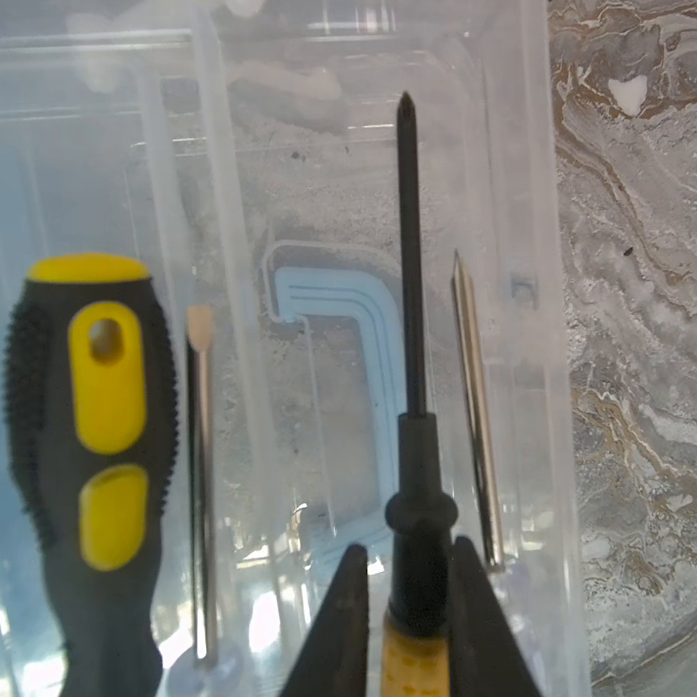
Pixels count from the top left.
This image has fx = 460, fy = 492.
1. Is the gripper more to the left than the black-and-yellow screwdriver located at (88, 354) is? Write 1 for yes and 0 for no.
0
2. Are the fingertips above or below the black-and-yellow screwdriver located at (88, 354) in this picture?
below
